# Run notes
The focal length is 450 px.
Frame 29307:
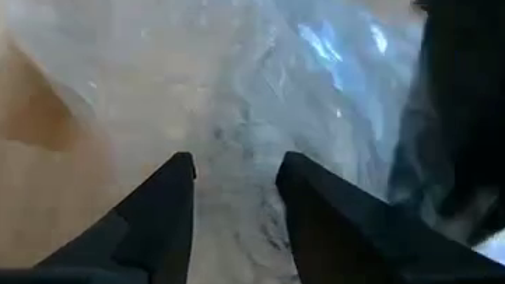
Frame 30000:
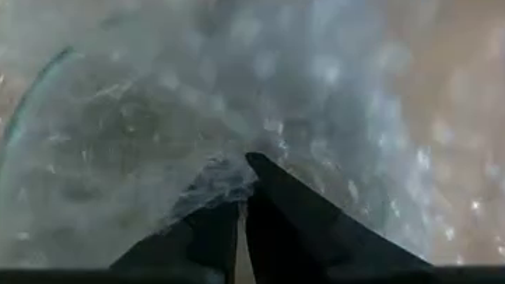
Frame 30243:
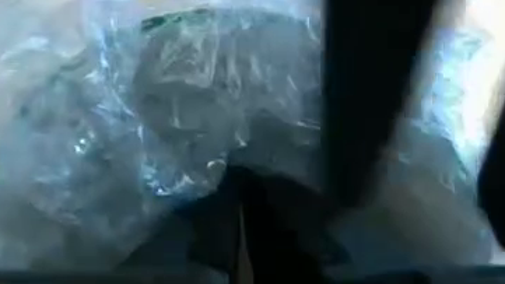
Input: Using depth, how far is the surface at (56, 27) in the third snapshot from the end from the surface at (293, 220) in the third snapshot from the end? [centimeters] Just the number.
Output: 15
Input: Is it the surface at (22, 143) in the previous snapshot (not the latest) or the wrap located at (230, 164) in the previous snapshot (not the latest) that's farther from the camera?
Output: surface at (22, 143) in the previous snapshot (not the latest)
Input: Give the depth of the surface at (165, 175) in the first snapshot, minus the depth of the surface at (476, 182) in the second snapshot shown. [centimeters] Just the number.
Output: -13
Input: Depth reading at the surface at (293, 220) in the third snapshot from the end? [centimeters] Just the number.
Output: 10
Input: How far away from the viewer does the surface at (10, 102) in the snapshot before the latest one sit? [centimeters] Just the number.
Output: 18
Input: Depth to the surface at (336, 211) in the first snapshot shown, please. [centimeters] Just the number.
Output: 8
